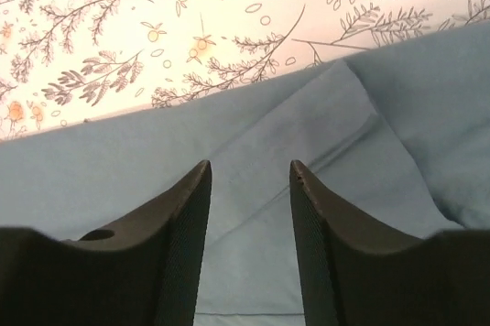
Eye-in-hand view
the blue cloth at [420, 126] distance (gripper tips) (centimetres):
11.4
